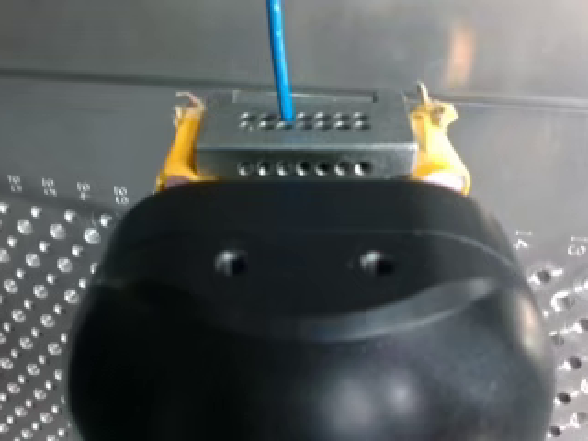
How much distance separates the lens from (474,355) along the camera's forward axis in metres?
0.07

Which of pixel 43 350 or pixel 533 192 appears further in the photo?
pixel 43 350

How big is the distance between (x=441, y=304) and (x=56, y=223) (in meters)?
0.25

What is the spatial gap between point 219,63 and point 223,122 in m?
0.11

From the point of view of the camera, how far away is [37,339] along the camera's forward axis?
324 mm

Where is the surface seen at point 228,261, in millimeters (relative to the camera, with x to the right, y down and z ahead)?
(-9, 6, 79)

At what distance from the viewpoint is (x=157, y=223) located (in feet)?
0.28

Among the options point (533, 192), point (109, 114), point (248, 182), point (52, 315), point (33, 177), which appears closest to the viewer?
point (248, 182)

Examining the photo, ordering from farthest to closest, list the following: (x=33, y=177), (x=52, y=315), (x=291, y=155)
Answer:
(x=52, y=315) > (x=33, y=177) > (x=291, y=155)

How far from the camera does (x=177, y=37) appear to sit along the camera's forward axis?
0.731 feet

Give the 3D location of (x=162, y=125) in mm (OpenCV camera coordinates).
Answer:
(-58, -42, 242)

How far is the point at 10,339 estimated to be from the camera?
0.33 m

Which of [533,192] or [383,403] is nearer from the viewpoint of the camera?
[383,403]

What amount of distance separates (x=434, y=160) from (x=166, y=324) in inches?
2.96

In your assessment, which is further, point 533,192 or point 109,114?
point 109,114

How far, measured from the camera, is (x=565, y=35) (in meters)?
0.19

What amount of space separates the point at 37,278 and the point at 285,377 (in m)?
0.28

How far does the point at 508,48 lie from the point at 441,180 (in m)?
0.10

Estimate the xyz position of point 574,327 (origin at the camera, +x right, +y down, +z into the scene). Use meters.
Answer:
(0.116, 0.045, 0.231)

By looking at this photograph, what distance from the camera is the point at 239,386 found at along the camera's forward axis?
0.07 meters

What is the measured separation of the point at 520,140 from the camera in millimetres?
205

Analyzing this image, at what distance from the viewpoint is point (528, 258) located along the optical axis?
22.4 centimetres
